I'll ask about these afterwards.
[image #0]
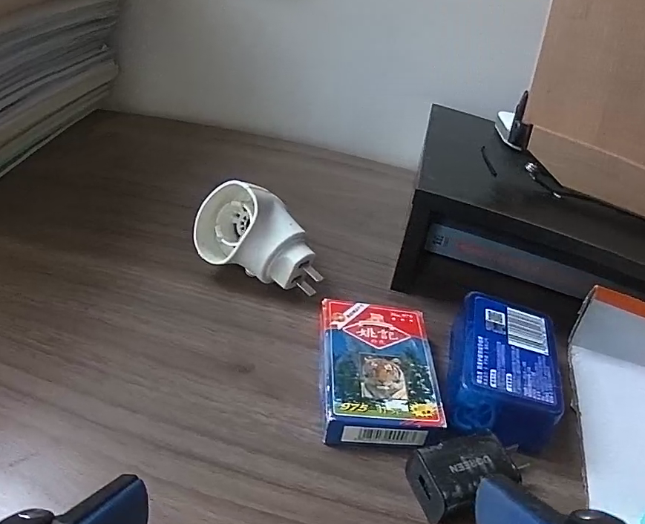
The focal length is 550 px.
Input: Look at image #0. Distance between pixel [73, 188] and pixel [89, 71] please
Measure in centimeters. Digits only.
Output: 16
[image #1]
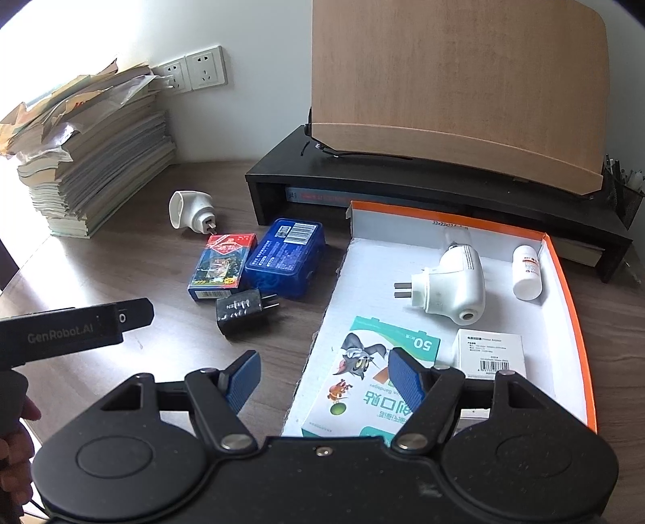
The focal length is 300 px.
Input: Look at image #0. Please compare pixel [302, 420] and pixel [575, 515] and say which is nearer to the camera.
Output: pixel [575, 515]
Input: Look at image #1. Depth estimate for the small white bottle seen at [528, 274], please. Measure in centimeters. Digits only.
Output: 25
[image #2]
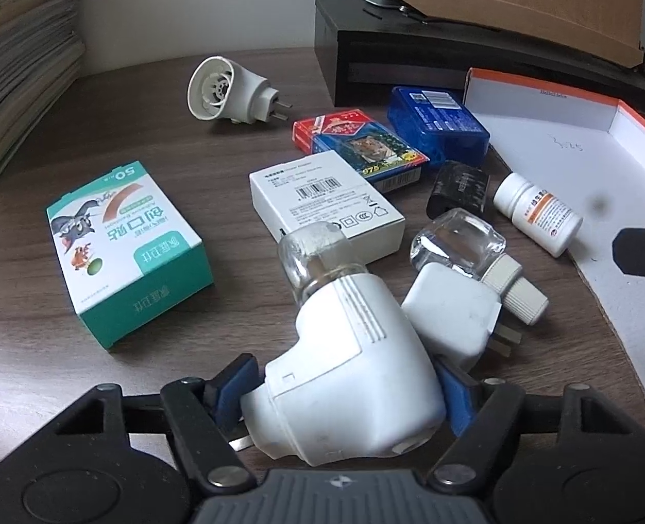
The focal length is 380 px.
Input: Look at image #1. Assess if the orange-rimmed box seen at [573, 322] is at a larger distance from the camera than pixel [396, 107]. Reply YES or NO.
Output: NO
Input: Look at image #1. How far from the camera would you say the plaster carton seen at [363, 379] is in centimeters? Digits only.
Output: 19
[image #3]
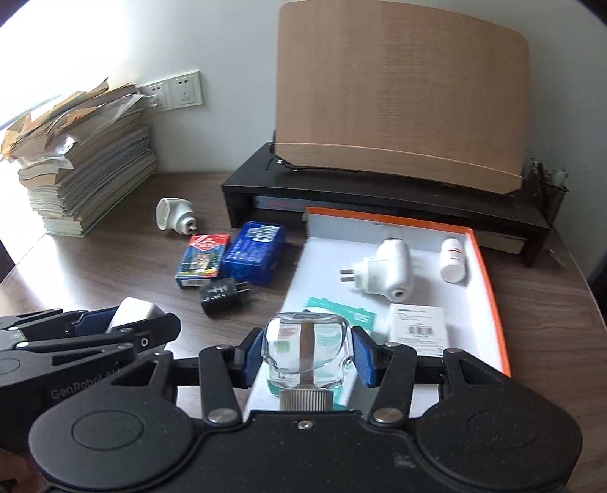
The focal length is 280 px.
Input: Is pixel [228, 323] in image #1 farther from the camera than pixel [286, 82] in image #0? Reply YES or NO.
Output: NO
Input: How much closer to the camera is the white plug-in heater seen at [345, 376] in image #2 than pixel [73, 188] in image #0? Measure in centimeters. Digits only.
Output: 31
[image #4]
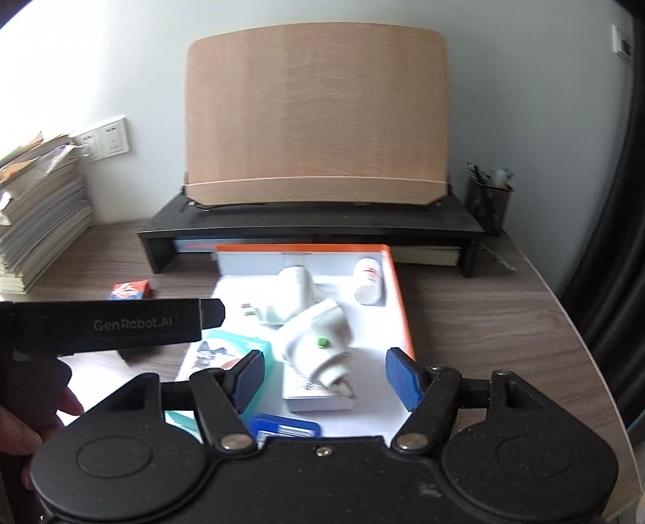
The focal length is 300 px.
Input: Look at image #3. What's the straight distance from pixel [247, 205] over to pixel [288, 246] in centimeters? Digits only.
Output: 11
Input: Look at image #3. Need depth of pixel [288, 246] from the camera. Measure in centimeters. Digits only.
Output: 40
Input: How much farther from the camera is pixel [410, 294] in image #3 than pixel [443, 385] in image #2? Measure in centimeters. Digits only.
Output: 17
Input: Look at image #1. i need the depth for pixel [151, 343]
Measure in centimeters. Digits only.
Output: 27
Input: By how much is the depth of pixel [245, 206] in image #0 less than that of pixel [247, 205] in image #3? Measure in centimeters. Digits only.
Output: 12
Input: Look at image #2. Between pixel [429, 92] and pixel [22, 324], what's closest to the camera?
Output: pixel [22, 324]
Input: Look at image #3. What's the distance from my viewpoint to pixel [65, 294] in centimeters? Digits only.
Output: 34
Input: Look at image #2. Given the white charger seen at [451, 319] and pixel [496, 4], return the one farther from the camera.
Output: pixel [496, 4]
